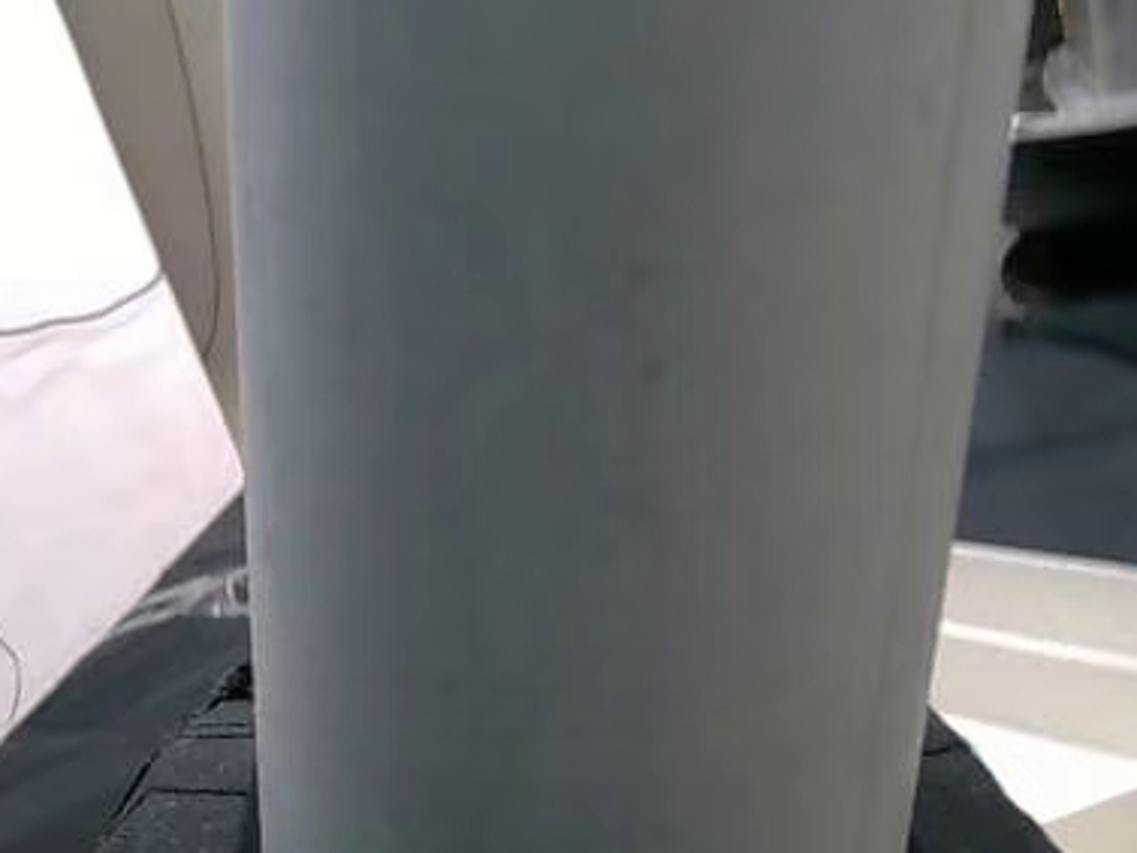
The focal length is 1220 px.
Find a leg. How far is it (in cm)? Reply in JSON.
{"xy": [616, 450], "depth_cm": 5.3}
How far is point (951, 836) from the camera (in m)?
0.07
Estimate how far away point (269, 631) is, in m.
0.06
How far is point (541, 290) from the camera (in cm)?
5.3
